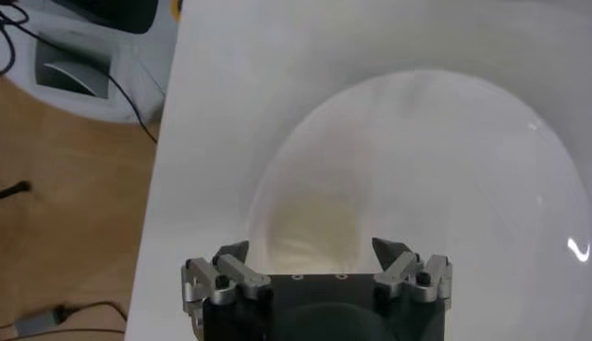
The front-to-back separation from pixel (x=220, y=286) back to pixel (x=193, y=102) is 11.2 cm.
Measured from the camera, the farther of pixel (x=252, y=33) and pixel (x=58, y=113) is pixel (x=58, y=113).
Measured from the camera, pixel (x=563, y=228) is 28.2 cm away.
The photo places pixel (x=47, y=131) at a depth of 101.8 cm.
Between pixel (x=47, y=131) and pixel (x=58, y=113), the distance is 7.0 cm.
